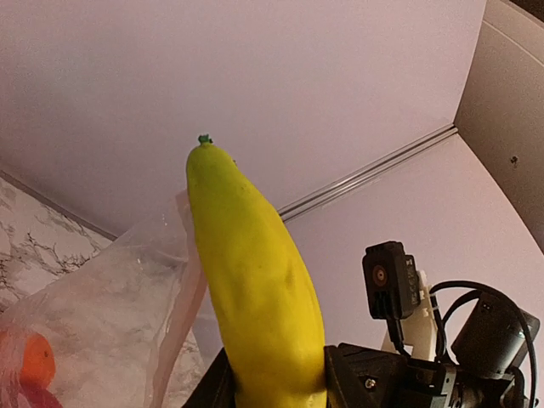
[request] How far is the banana at (261, 288) from the fingertips, broken down into sideways, up-down and forward-back in cm? Tell me briefly.
[reply] 0.6 centimetres left, 3.3 centimetres up and 0.2 centimetres forward to reach the banana at (261, 288).
